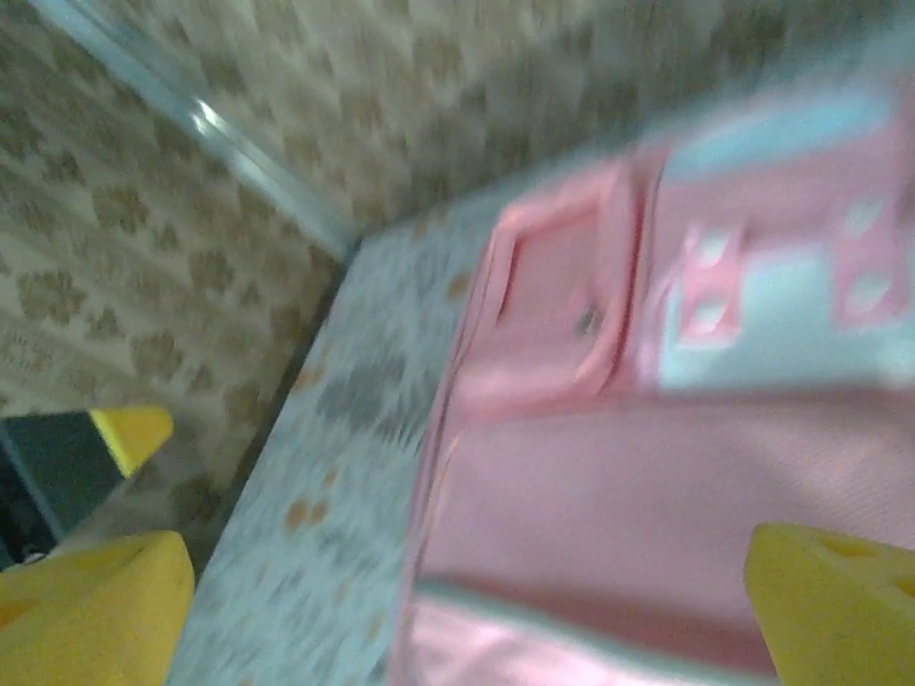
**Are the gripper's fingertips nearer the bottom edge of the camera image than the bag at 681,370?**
yes

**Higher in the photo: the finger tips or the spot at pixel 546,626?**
the finger tips

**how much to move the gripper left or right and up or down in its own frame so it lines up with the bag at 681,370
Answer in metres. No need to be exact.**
right 0.10 m, then down 0.04 m

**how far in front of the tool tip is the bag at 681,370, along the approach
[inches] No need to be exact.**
6 in

